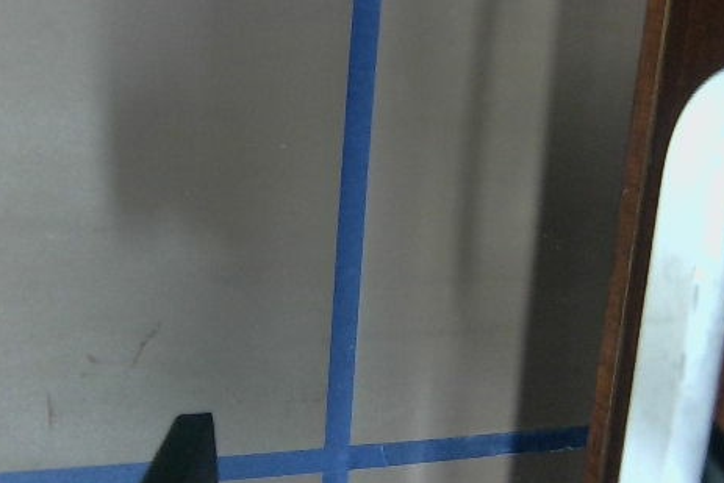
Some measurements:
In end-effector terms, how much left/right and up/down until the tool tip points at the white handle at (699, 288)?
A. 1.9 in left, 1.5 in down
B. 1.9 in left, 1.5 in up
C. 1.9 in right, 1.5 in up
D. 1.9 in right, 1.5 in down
C

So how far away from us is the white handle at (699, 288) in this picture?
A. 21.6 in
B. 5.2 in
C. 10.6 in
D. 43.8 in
B

